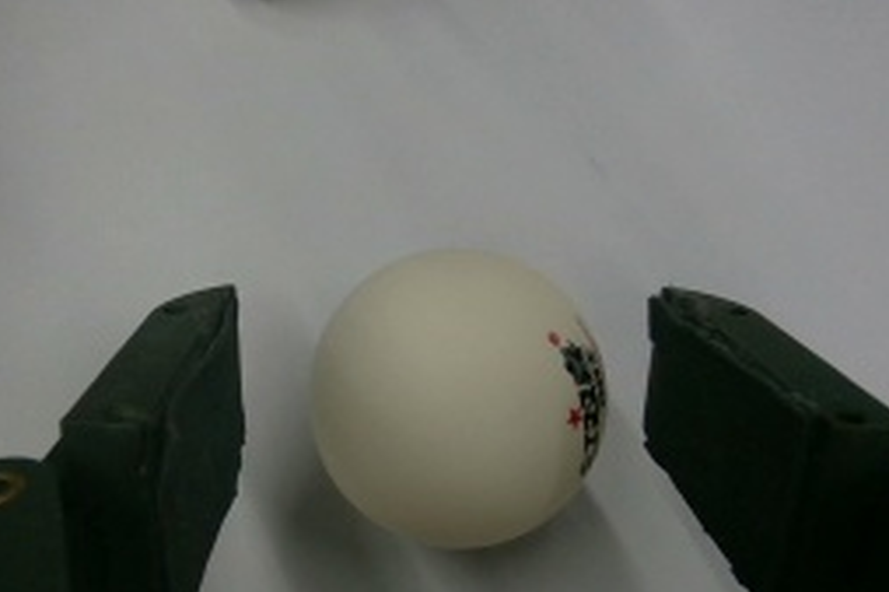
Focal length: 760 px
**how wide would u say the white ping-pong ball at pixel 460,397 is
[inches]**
1.4 in

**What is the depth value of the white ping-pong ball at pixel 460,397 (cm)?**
8.6 cm

